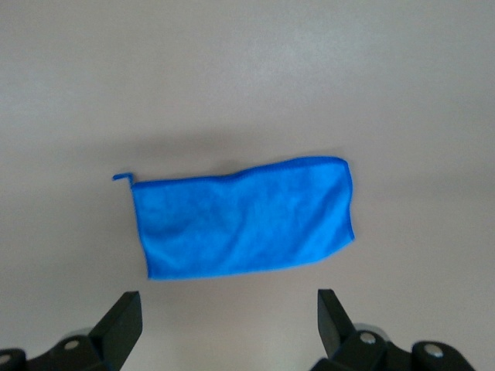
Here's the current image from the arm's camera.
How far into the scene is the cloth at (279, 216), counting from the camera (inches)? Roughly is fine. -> 16 in from the camera.
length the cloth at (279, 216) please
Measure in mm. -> It's about 282 mm long.
